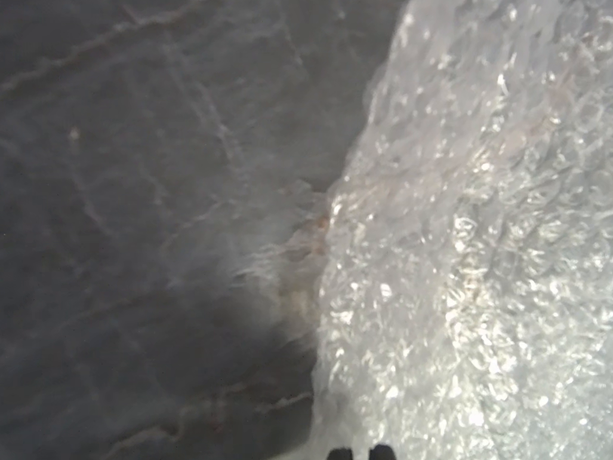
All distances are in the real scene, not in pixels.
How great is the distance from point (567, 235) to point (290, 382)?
0.262 feet

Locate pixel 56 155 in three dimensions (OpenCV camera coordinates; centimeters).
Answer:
(-3.8, -1.1, 6.7)

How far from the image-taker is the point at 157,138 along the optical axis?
7.1 centimetres

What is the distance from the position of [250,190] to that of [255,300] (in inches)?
0.87

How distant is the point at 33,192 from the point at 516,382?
0.417 feet

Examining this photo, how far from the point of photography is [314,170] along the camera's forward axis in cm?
8.3

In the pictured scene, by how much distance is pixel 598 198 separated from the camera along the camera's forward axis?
98 millimetres

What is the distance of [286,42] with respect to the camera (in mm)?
75

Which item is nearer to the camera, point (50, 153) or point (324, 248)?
point (50, 153)

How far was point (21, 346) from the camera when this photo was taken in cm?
7.2

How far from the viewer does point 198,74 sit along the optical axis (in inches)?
2.79

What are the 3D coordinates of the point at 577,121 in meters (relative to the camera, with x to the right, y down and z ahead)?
(0.063, -0.024, 0.087)

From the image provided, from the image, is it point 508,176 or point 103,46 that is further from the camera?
point 508,176

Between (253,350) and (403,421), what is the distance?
0.176 ft

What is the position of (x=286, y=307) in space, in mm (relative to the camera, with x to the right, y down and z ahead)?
(-4, 16, 90)

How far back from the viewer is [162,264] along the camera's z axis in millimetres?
77

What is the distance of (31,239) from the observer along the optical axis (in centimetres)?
6.9

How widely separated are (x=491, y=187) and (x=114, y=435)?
0.309ft

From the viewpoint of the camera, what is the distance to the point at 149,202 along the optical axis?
74 millimetres

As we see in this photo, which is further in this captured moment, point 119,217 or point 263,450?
point 263,450

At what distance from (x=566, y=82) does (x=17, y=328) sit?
0.373ft
